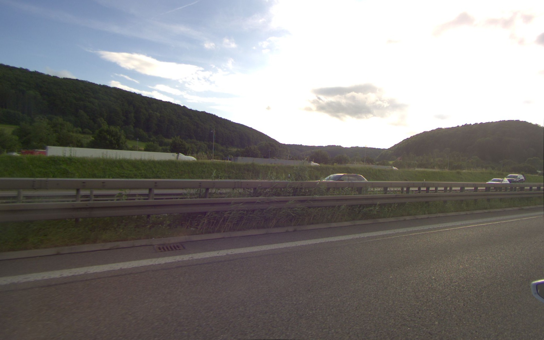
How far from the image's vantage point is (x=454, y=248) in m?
5.81

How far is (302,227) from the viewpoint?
740 centimetres

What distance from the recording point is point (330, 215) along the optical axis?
8420 millimetres

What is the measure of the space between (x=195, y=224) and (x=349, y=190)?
5081 mm

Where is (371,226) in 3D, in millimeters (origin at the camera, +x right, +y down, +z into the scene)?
(2719, 1464, 7788)

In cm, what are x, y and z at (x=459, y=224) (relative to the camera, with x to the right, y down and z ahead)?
(560, 153, 842)

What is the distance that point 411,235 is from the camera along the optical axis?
6.83m

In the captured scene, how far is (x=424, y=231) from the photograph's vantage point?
7373mm

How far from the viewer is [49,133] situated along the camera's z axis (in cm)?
5085

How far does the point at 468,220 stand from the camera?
373 inches

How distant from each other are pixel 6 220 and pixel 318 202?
22.9 feet

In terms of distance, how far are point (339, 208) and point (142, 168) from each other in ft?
70.5

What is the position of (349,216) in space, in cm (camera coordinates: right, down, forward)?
(232, 133, 860)

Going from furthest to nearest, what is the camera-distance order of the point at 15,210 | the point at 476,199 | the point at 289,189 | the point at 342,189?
the point at 476,199, the point at 342,189, the point at 289,189, the point at 15,210

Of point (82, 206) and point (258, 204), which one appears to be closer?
point (82, 206)

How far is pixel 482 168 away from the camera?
62.5 meters

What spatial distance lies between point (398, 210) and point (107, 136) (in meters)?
65.9

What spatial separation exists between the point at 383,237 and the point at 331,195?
2.25 m

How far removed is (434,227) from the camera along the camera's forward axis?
785cm

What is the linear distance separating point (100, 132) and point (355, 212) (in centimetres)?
6641

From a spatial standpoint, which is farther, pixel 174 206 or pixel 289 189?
pixel 289 189

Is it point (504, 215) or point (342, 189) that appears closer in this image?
point (342, 189)

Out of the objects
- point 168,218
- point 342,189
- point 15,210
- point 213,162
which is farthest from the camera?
point 213,162
